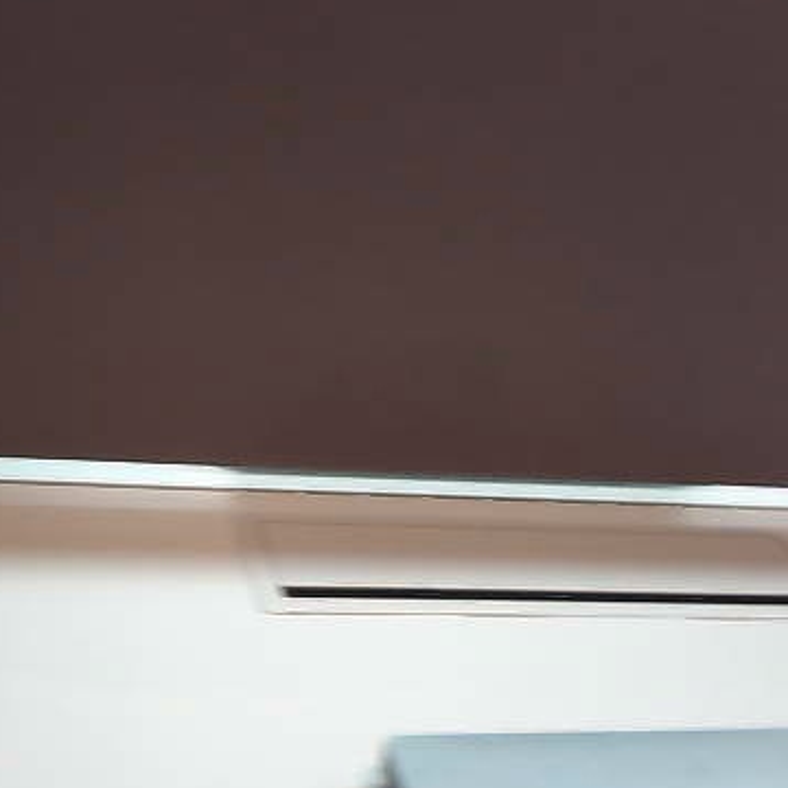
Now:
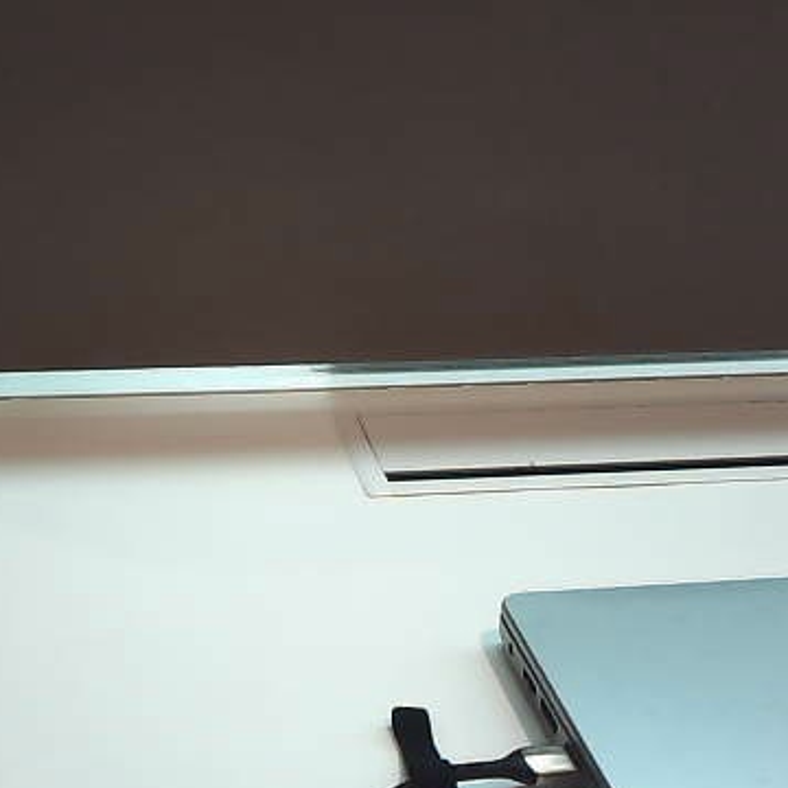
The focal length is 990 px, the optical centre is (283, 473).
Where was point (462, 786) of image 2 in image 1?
out of view
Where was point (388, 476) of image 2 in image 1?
[282, 590]
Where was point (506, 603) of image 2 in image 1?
[391, 745]
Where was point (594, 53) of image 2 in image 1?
[503, 203]
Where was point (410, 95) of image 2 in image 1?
[330, 224]
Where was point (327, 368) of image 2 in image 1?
[236, 470]
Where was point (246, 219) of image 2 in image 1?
[163, 325]
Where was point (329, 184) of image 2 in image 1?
[247, 299]
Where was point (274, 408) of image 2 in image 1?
[177, 507]
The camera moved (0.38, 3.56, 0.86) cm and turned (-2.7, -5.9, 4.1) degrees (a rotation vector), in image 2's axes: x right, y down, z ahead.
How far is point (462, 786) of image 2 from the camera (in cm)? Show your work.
Same point in image 1: out of view, so can't triangulate
Estimated depth ≈ 33.4 cm
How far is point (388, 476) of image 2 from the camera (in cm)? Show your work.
Same point in image 1: (282, 590)
Lens distortion: small
Without the rotation = (282, 590) rotated by (2.7, 5.9, -4.1) degrees = (391, 540)
Disparity in y = 540 - 476 = 64 px
Pixels from centre = 540 - 473 = 67 px
Depth = (focal length * move down - pixels from centre * move ahead) / disparity = (990 * 3.56 - 67 * 0.86) / 64 = (3524.4 - 57.62) / 64 = 3466.78 / 64 = 54.2 cm
